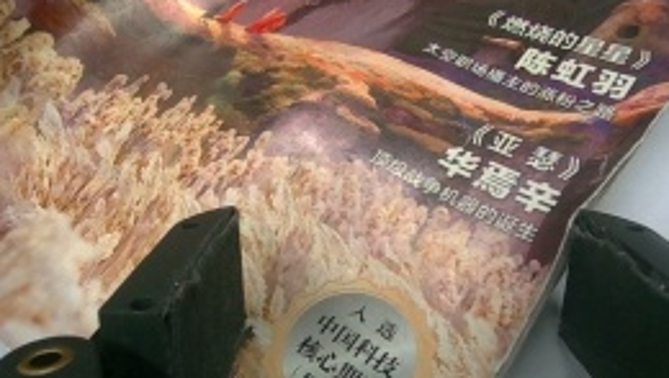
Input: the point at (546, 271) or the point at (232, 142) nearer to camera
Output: The point at (546, 271)
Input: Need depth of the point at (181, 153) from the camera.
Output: About 12.8 centimeters
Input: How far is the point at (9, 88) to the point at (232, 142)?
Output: About 6.6 centimeters
